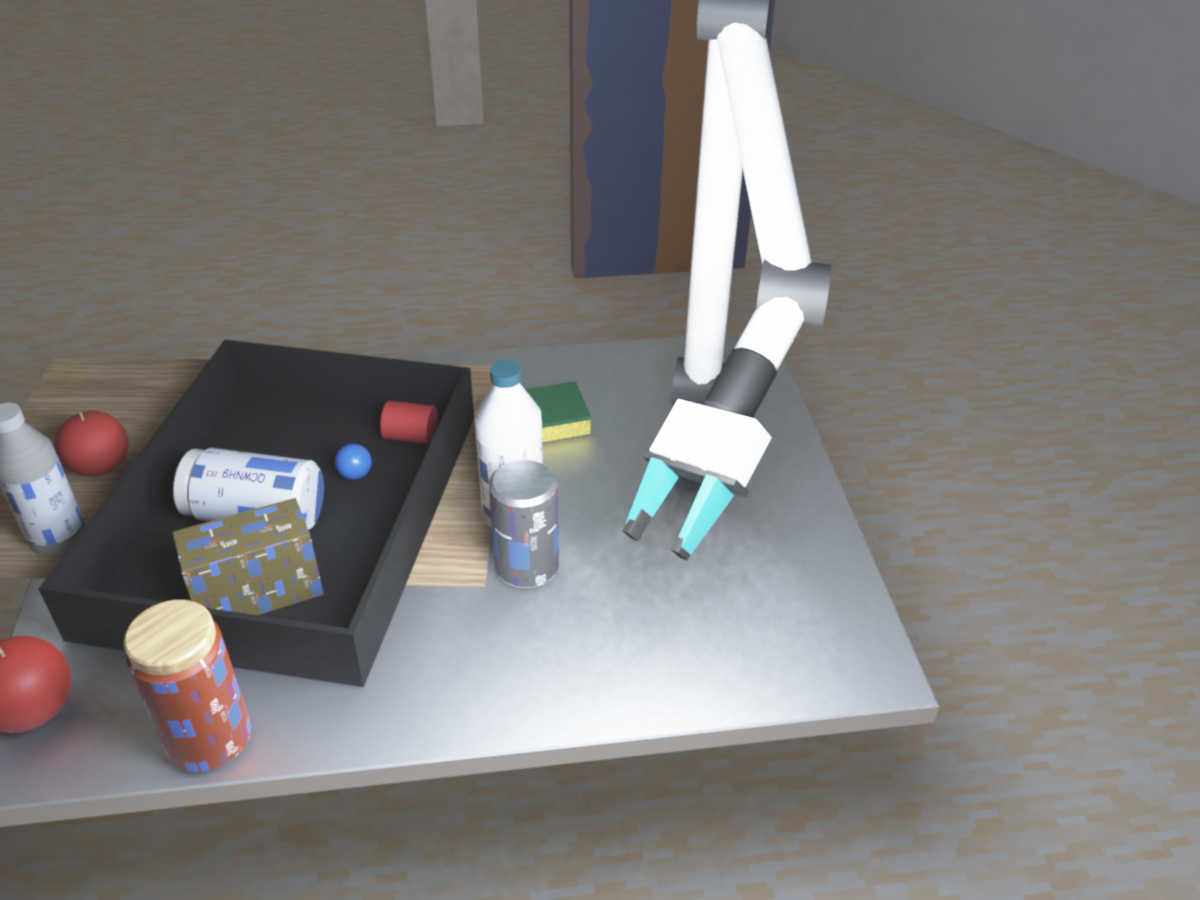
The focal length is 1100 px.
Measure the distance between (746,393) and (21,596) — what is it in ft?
5.129

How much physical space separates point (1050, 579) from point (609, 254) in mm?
1280

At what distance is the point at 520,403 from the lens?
1076 millimetres

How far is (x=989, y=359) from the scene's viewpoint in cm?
249.1

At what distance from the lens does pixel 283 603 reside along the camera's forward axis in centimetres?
107.8

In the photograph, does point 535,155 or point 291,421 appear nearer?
point 291,421

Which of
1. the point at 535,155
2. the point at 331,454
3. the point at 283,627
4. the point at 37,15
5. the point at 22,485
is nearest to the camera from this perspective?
the point at 283,627

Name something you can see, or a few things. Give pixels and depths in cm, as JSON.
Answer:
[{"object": "can", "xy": [525, 523], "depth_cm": 104.5}, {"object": "cylinder", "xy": [409, 422], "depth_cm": 124.2}]

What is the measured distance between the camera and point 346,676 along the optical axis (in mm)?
1008

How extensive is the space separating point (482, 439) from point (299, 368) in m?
0.327

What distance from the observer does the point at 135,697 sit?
1004 millimetres

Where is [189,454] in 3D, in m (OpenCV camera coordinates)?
(-0.427, 0.005, 1.140)

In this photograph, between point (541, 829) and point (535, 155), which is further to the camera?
point (535, 155)

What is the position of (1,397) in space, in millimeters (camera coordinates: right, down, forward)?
(-1279, -112, 2343)

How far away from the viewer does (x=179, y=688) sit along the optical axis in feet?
2.844

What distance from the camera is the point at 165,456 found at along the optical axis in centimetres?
118.4

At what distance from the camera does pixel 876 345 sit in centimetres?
252.7

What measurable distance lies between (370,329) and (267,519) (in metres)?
1.553
